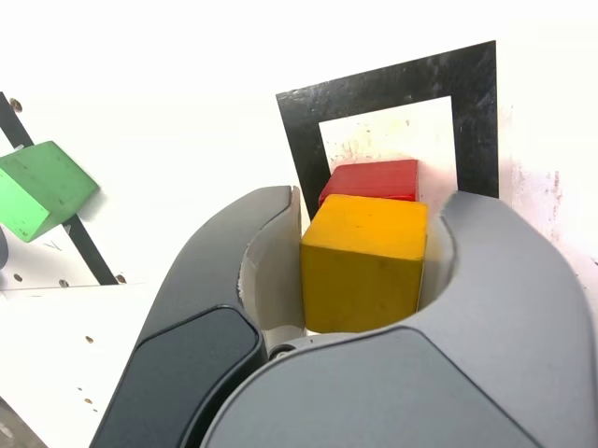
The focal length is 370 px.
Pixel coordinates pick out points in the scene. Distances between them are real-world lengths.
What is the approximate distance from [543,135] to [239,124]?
5.63 inches

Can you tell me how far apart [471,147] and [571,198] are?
0.052 metres

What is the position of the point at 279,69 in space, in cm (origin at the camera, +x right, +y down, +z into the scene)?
(-0.8, -7.4, 17.4)

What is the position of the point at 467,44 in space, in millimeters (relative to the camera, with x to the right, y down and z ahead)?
(71, -74, 149)

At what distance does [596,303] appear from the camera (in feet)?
0.619

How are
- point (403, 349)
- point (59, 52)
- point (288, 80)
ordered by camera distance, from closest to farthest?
point (403, 349)
point (288, 80)
point (59, 52)

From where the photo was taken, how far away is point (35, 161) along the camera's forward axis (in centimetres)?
21.7

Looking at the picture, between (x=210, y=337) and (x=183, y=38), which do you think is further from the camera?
(x=183, y=38)

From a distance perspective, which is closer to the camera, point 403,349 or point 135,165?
point 403,349

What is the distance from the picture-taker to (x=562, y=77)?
0.146 metres

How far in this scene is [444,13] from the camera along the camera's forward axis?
0.146 m

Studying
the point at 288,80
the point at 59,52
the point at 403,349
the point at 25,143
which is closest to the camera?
the point at 403,349

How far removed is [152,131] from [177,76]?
37 millimetres

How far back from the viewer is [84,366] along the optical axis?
367 mm

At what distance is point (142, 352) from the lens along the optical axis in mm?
68

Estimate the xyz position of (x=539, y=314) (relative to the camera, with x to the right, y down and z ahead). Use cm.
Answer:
(4.2, 1.5, 6.2)

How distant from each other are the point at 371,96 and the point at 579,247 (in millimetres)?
127

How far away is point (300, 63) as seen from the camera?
0.170 m

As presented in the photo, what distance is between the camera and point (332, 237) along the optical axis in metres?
0.117

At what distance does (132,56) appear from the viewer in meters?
0.190

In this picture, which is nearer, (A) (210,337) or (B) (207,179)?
(A) (210,337)

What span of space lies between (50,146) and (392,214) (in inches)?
8.67
